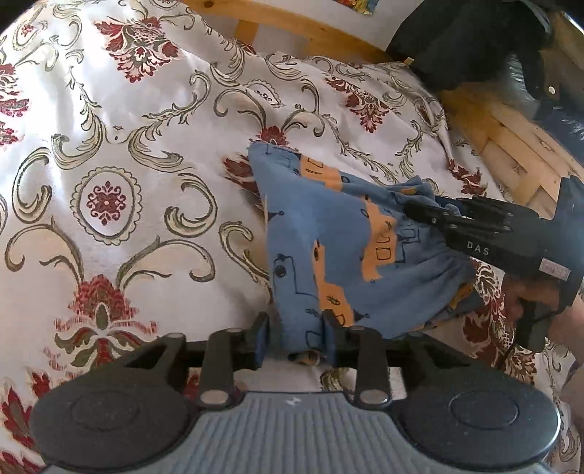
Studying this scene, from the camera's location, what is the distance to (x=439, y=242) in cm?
22.5

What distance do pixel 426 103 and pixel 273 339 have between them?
55.4 cm

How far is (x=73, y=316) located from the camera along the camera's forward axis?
114mm

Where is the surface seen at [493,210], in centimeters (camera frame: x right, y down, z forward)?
(20.3, -4.3, 22.0)

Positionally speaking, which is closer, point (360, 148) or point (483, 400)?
point (483, 400)

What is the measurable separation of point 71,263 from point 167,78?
25.9cm

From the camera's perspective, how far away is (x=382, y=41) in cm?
60.8

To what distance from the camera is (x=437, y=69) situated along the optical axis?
0.409 meters

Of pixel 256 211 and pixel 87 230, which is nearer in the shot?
pixel 87 230

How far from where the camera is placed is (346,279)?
19.2cm

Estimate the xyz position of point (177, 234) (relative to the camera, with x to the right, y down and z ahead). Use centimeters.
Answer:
(-8.7, -1.3, 18.9)

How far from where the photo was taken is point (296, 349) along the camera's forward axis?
128 millimetres

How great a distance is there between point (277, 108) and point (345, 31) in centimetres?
52.0

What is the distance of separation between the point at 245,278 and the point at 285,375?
73 millimetres

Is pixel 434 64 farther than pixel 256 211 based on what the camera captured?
Yes

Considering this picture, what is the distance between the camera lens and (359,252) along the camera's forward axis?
207 millimetres

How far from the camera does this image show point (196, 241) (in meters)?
0.191

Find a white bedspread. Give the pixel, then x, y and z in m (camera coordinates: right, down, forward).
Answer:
(120, 120), at (-0.192, -0.146, 0.229)
